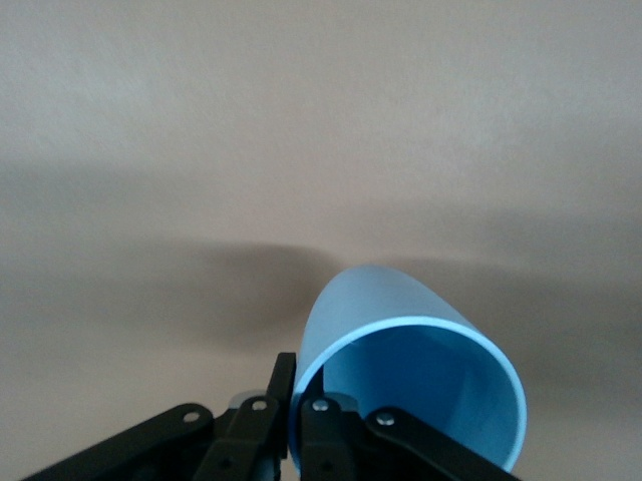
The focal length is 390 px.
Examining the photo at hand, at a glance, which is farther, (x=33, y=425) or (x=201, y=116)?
(x=33, y=425)

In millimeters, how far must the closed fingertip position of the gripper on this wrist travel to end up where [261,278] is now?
129

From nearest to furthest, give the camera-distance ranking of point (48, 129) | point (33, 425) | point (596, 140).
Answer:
point (48, 129) → point (596, 140) → point (33, 425)

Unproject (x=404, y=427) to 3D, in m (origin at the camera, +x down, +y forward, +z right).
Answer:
(0.050, 0.106, 0.022)

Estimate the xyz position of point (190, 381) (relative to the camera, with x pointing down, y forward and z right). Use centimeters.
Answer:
(10.5, 29.7, -10.3)

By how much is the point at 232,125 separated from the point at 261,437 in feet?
0.686

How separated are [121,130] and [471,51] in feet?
0.777

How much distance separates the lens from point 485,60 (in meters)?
0.257

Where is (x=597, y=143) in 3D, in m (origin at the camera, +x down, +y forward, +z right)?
(-0.072, 0.273, 0.194)

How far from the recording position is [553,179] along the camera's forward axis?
277mm

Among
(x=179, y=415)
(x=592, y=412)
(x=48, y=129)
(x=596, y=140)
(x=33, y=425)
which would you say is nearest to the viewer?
(x=179, y=415)

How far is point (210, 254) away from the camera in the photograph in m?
0.276

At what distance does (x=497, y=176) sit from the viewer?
0.902 feet

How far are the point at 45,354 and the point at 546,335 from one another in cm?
38.1

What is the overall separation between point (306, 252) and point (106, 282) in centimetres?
14.4

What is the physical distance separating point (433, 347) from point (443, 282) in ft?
0.330

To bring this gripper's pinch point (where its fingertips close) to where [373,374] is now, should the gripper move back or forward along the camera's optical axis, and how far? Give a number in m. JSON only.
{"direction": "forward", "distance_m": 0.051}

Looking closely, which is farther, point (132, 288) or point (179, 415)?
point (132, 288)

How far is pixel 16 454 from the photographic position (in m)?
0.301

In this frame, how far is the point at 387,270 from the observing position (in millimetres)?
243

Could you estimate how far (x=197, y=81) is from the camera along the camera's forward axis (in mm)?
250

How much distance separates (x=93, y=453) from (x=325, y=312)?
0.293ft

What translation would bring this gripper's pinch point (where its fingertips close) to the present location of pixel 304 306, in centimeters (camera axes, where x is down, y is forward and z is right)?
(-1.7, 12.4, -0.4)

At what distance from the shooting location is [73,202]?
262 mm

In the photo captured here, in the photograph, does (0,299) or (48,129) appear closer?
(48,129)

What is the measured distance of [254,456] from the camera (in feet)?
0.291

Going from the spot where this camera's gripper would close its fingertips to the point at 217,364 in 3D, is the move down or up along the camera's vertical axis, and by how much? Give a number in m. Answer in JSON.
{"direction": "down", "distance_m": 0.029}
